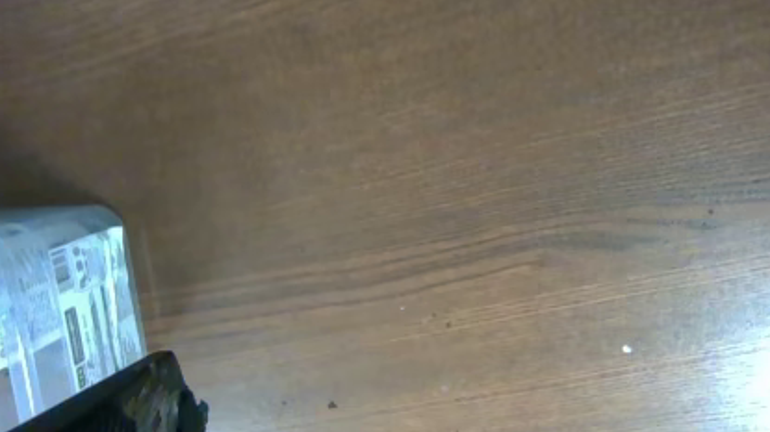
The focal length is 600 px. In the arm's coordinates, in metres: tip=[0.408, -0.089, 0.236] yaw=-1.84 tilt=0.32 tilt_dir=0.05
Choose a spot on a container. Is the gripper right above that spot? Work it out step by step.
Container: at (26, 267)
Where the gripper would land: (520, 172)
Offset right in the image ≈ -0.241 m
Offset up in the image ≈ -0.044 m
Image right, in the arm's axes = (cos(yaw), sin(yaw)) = (cos(-1.84), sin(-1.84)) = (-0.266, -0.964)
Image up, in the arm's axes = (-sin(yaw), cos(yaw)) = (0.964, -0.266)
Move = offset right * image right + offset up * image up = -0.241 * (-0.266, -0.964) + (-0.044) * (0.964, -0.266) = (0.022, 0.244) m
New position = tip + move = (0.408, -0.089) + (0.022, 0.244) = (0.430, 0.155) m
Length of the move = sqrt(0.022^2 + 0.244^2) = 0.245 m
Lined up (within 0.02 m)? 0.245 >= 0.02, so no
